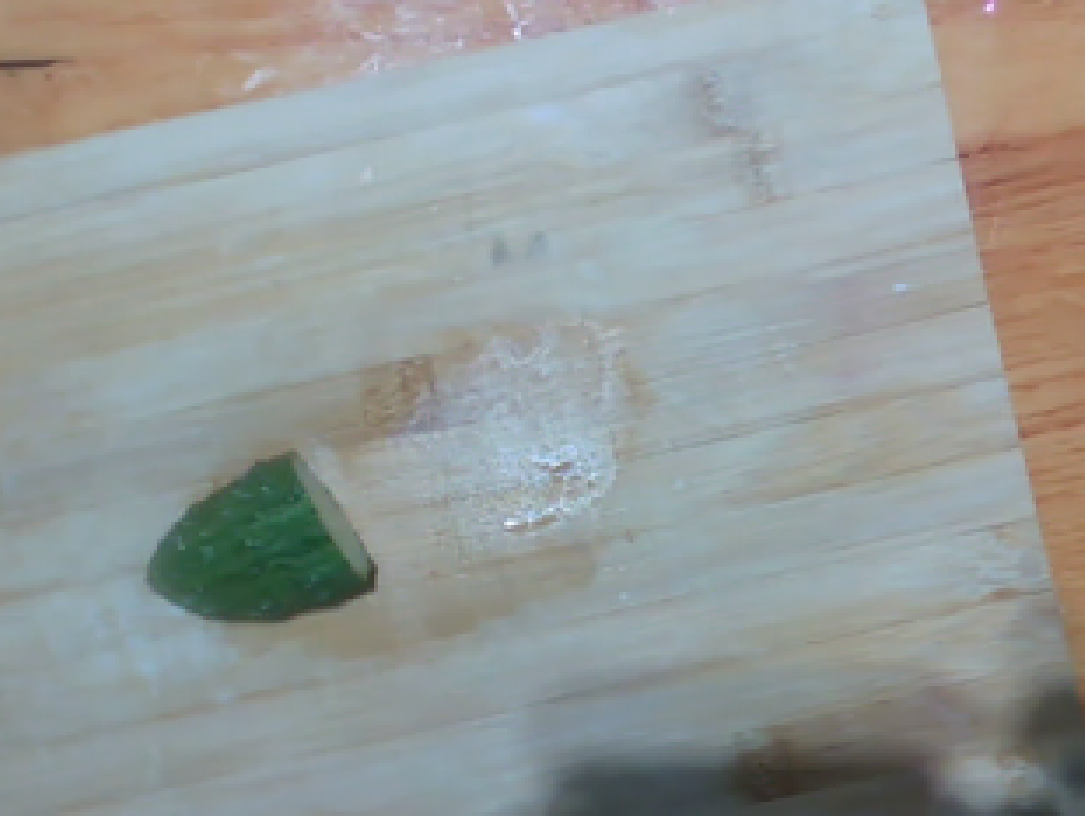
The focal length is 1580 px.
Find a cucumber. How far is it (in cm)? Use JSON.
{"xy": [260, 541], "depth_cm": 37.4}
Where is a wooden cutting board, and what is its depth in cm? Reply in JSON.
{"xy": [733, 285], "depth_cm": 40.8}
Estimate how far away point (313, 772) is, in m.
0.41
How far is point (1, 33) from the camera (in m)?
0.42
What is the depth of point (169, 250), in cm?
40.8
